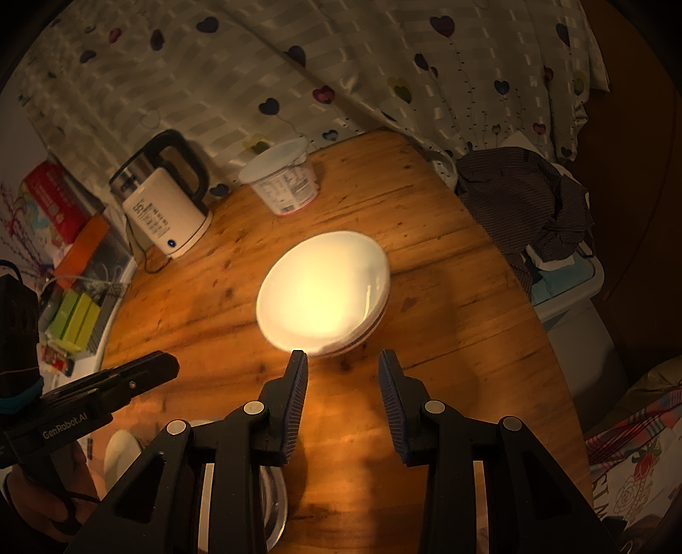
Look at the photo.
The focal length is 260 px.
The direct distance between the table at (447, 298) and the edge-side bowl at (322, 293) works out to 112 millimeters.
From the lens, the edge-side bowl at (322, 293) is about 237 millimeters away.
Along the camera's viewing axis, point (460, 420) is 69 millimeters out.
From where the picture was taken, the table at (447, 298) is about 219 millimeters away.
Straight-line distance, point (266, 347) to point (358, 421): 126 millimeters.
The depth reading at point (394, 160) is 388 millimeters.
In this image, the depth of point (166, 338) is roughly 342 millimeters.
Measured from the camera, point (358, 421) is 187 millimeters away.
